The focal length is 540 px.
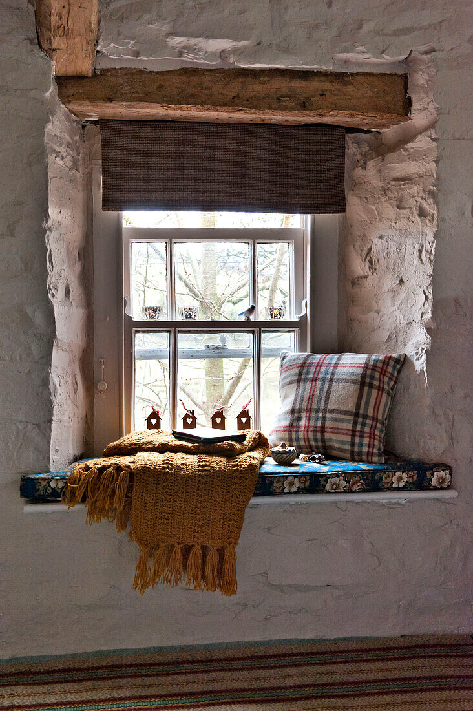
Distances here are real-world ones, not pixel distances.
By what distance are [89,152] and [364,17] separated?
1310mm

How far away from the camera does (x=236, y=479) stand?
6.63 feet

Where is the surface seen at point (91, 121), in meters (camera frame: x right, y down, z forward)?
(-0.65, -1.05, 2.41)

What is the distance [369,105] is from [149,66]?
91cm

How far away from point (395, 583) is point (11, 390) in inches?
67.3

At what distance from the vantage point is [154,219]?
2635 mm

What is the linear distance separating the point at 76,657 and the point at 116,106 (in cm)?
219

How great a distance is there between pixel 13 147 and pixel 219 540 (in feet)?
5.52

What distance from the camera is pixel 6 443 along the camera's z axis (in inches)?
82.1

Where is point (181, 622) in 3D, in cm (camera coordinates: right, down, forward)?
(-22, 104, 211)

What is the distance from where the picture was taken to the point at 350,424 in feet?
7.63

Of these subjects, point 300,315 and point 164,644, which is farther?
point 300,315

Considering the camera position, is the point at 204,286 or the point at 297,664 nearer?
the point at 297,664

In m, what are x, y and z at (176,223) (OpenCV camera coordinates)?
(-0.30, -0.65, 2.65)

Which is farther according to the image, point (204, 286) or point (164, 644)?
point (204, 286)

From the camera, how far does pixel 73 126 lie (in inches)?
92.2

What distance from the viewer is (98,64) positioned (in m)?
2.14

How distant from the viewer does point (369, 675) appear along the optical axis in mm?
1992

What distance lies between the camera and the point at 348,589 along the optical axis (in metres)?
2.17

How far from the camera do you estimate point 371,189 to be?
2.52m

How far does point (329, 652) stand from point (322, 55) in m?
2.36
